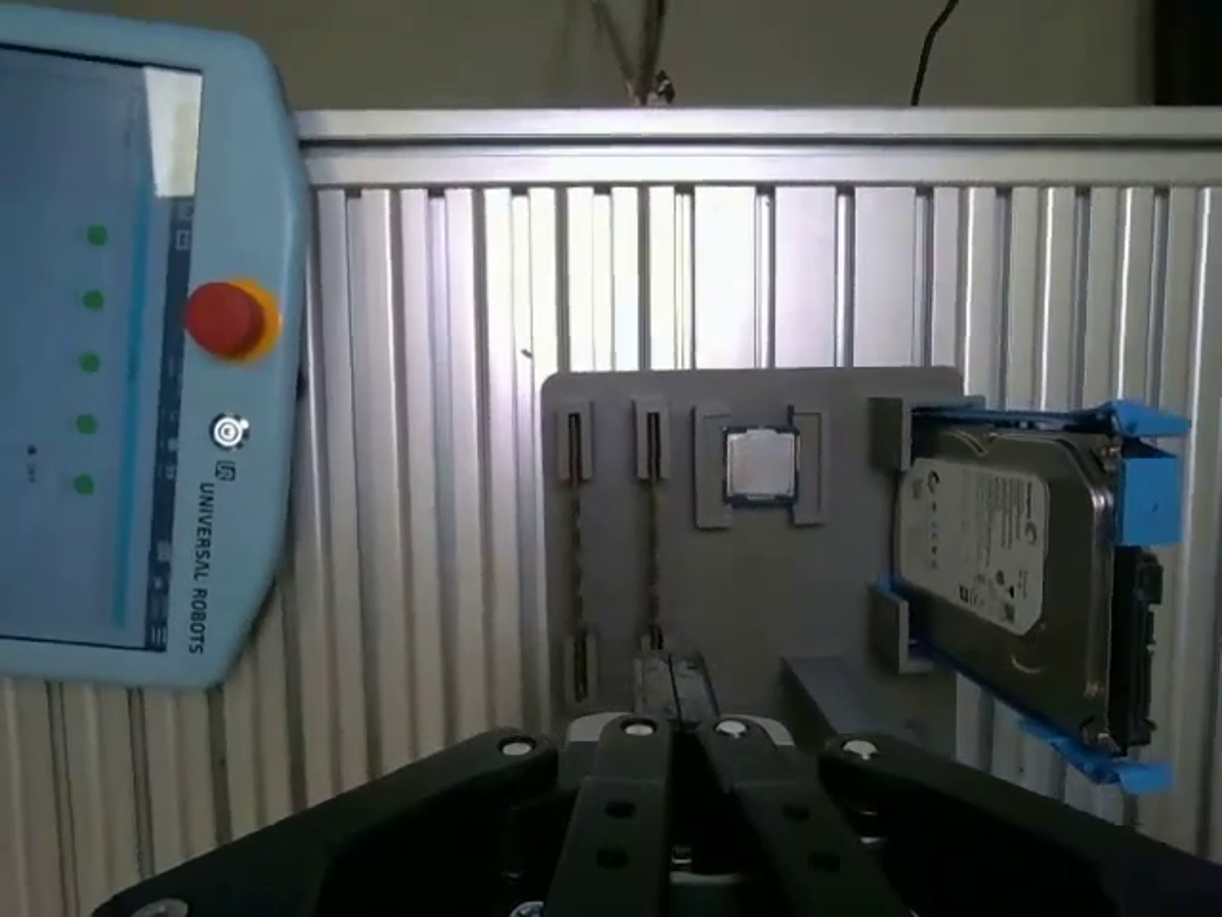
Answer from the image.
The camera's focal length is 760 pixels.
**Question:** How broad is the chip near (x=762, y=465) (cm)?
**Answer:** about 3.4 cm

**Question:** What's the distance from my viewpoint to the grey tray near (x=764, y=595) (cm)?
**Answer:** about 37.4 cm

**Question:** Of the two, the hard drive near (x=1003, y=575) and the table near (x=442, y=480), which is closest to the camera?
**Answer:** the hard drive

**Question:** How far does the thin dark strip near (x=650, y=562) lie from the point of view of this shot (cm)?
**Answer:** about 37.0 cm

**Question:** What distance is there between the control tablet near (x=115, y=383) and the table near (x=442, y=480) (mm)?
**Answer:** about 150 mm

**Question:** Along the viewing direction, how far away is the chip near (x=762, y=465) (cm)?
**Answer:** about 35.7 cm

